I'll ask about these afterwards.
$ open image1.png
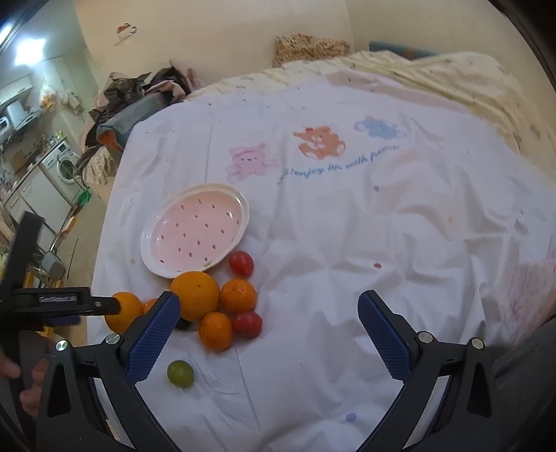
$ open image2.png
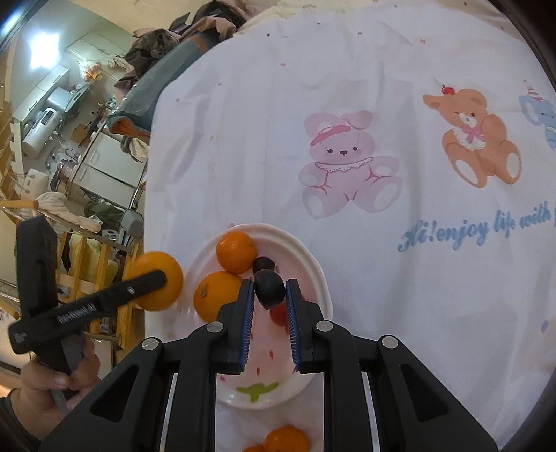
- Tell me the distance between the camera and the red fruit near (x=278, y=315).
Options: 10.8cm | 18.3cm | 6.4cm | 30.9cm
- 18.3cm
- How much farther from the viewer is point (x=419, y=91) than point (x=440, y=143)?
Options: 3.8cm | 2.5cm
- 2.5cm
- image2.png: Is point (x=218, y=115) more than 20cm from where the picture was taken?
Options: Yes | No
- Yes
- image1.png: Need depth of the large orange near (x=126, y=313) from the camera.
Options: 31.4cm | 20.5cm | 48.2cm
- 20.5cm
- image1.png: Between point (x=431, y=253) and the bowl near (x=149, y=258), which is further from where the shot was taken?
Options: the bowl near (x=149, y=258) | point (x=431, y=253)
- the bowl near (x=149, y=258)
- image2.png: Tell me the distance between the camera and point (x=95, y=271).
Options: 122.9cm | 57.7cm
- 122.9cm
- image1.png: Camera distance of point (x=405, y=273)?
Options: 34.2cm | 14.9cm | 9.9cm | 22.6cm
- 22.6cm
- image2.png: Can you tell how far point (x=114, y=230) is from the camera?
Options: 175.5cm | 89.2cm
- 175.5cm
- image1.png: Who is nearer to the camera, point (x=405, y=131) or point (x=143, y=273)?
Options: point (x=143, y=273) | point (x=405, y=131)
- point (x=143, y=273)
